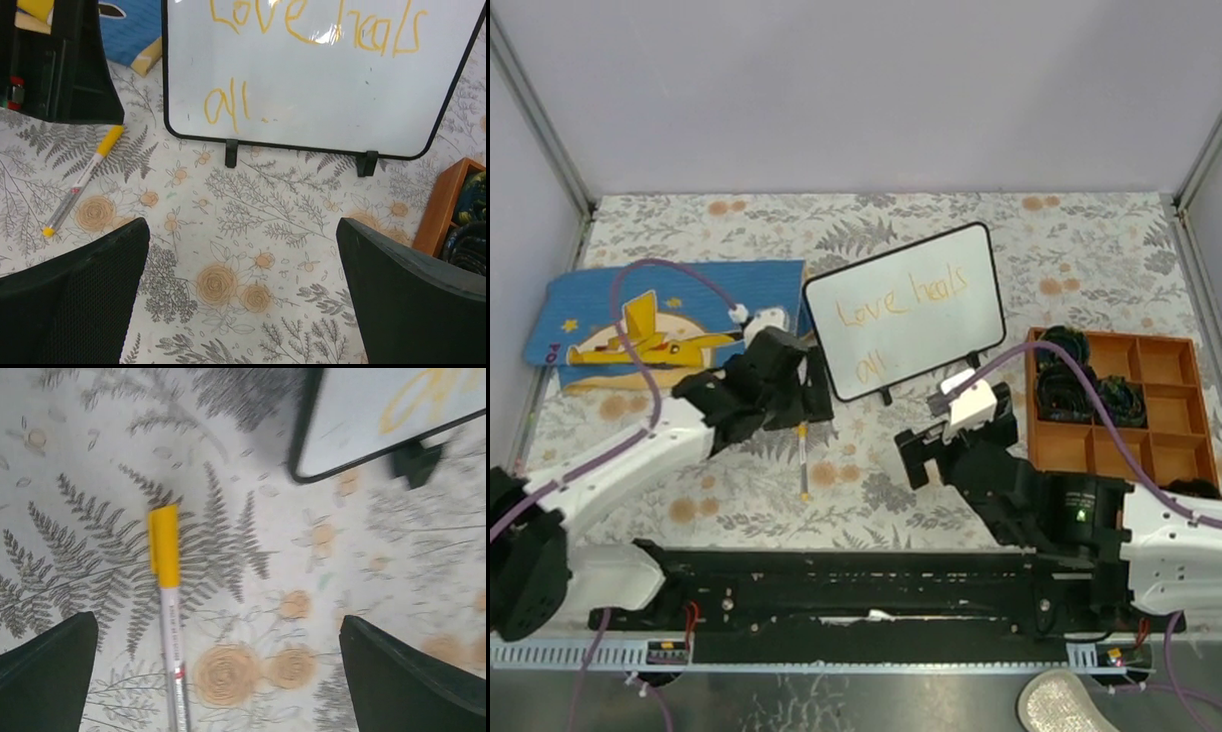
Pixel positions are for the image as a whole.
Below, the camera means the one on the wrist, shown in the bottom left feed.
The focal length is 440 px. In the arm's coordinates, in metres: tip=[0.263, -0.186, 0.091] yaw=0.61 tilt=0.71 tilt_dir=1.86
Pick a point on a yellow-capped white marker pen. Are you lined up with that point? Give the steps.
Yellow-capped white marker pen: at (168, 625)
Going straight down, the gripper lands at: (181, 575)
Offset right in the image ~ -0.008 m
Offset up in the image ~ -0.026 m
Image right, in the arm's axes = (cos(yaw), sin(yaw)) = (cos(0.61), sin(0.61)) = (0.820, 0.573)
Image up, in the arm's axes = (-sin(yaw), cos(yaw)) = (-0.573, 0.820)
Move = offset right * image right + offset up * image up = -0.008 * (0.820, 0.573) + (-0.026) * (-0.573, 0.820) = (0.008, -0.026) m
Goal = tip + move = (0.263, -0.186) + (0.008, -0.026) = (0.271, -0.212) m
Distance to move = sqrt(0.008**2 + (-0.026)**2) = 0.027 m
Lined up (within 0.02 m)? 0.027 >= 0.02, so no
